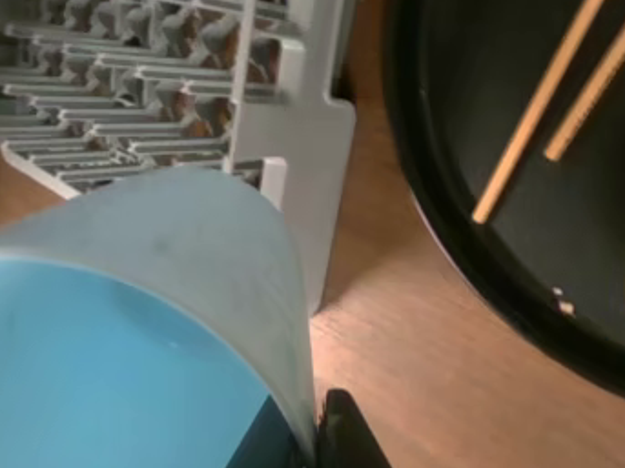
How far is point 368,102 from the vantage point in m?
0.391

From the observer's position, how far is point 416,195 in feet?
1.172

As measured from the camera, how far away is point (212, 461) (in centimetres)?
13.5

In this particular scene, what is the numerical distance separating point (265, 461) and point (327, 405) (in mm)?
19

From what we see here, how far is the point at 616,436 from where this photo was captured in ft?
1.056

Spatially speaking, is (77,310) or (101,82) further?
(101,82)

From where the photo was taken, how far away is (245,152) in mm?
341

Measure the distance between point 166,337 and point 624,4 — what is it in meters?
0.268

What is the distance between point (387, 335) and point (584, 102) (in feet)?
0.651

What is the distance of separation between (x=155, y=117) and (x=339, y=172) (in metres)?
0.214

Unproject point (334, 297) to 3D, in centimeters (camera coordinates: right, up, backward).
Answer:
(1.6, -4.6, -43.7)

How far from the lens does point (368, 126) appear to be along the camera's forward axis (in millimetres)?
394

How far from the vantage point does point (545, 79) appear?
0.306 metres

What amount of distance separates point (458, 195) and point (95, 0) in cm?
40.8

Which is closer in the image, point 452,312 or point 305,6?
point 305,6

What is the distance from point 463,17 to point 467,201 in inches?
4.23

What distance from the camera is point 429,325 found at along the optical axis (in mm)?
388

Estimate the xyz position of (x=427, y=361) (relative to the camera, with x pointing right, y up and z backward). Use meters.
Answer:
(0.075, -0.083, -0.393)

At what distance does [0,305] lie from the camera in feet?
0.382

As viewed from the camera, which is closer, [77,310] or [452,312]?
[77,310]

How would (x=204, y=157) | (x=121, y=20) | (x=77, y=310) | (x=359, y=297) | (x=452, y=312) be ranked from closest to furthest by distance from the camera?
(x=77, y=310) < (x=452, y=312) < (x=359, y=297) < (x=204, y=157) < (x=121, y=20)

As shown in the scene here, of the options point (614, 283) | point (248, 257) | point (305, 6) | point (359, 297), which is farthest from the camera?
point (359, 297)

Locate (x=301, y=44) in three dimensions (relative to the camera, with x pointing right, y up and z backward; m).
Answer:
(-0.006, 0.112, -0.342)
